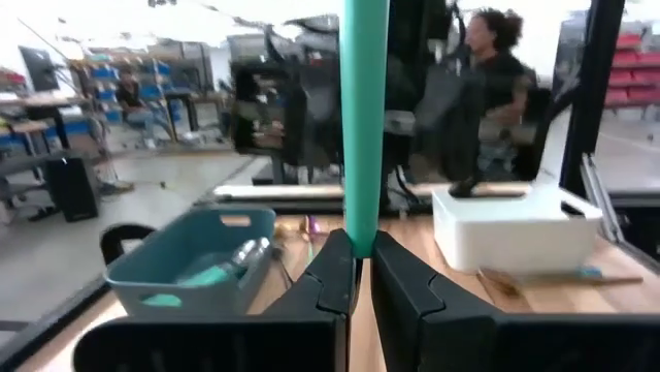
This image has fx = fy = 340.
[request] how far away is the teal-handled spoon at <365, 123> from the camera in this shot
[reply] Roughly 3 in.
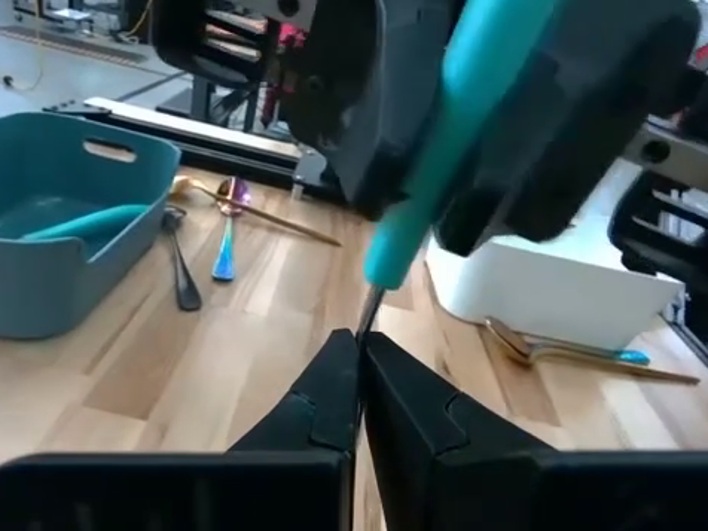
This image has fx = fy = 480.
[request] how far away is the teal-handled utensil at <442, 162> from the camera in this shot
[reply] Roughly 3 in.
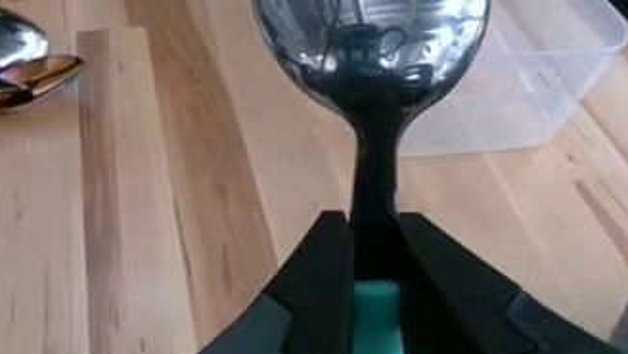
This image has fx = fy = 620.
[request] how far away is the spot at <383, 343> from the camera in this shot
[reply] Roughly 4 in.
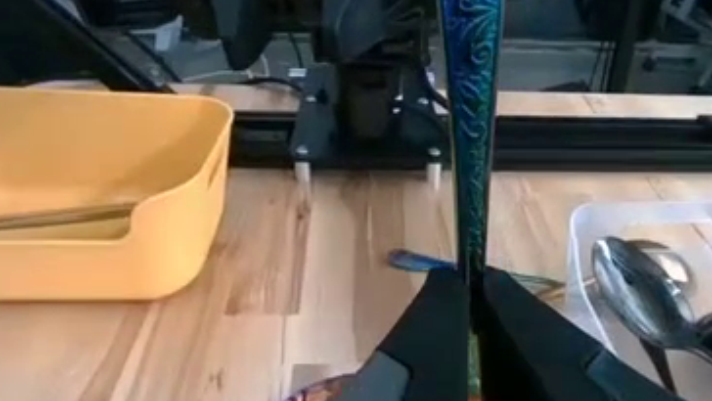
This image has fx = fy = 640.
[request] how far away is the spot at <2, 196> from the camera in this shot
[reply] Roughly 19 in.
